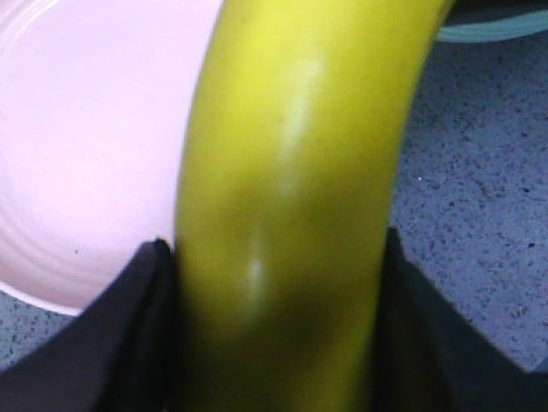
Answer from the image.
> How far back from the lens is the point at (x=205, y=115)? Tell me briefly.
From the viewpoint of this photo, the point at (x=205, y=115) is 10.9 cm away.
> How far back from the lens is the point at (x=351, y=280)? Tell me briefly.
From the viewpoint of this photo, the point at (x=351, y=280) is 10.7 cm away.
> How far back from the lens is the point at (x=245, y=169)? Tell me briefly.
From the viewpoint of this photo, the point at (x=245, y=169) is 10.3 cm away.
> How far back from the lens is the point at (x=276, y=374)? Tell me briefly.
From the viewpoint of this photo, the point at (x=276, y=374) is 10.6 cm away.
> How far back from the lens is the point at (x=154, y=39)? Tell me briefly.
From the viewpoint of this photo, the point at (x=154, y=39) is 32.1 cm away.
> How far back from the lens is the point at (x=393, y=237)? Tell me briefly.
From the viewpoint of this photo, the point at (x=393, y=237) is 12.2 cm away.
